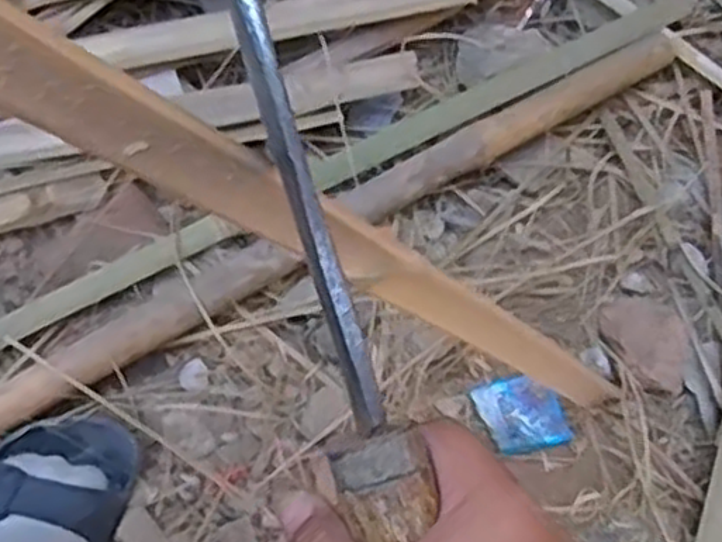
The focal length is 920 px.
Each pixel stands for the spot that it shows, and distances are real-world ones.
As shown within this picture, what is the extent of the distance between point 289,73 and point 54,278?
26.1 cm

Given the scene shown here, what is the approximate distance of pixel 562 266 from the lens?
0.771 meters

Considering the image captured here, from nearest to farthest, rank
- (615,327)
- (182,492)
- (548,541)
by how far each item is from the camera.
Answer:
(548,541) → (182,492) → (615,327)

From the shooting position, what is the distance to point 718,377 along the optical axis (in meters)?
0.756

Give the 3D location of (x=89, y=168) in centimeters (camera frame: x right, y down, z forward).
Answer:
(-21.8, -8.3, 74.2)

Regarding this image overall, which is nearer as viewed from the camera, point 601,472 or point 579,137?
point 601,472

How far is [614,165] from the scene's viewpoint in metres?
0.828

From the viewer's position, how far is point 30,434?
0.690 metres

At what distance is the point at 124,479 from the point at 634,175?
504mm

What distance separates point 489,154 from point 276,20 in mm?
208

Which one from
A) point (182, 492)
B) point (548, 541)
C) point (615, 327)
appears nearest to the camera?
point (548, 541)

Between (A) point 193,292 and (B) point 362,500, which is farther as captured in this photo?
(A) point 193,292

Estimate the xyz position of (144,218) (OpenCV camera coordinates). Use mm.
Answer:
(-180, -43, 766)

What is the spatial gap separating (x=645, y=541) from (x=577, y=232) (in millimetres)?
263

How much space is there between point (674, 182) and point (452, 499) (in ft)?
2.013

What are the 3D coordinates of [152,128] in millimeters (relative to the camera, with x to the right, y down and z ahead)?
(-63, -43, 279)

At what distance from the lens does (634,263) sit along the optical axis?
799mm

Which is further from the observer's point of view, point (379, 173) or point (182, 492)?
point (379, 173)

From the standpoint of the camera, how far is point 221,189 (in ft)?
1.038

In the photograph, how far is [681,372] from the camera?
76.4 cm

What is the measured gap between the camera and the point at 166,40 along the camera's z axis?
75.7 centimetres

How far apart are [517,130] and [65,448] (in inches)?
17.45

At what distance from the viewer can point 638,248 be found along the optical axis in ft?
2.626
